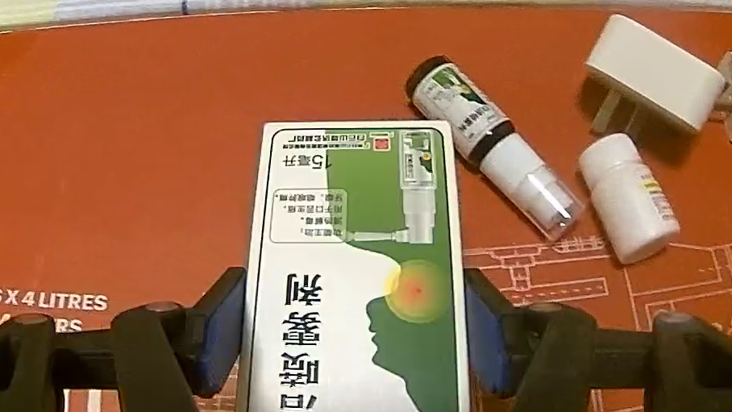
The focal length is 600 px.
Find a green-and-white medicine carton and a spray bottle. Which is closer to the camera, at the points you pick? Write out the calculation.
Green-and-white medicine carton: at (356, 276), depth ≈ 13.8 cm
Spray bottle: at (489, 147), depth ≈ 23.0 cm
Comparison: 13.8 < 23.0
Closer: green-and-white medicine carton
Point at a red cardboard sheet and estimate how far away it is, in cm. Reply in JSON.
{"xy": [114, 139], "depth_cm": 25.3}
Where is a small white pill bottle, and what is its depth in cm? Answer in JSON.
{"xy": [626, 199], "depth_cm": 21.0}
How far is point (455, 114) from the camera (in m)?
0.236
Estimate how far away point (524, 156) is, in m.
0.226
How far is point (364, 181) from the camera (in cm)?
15.3
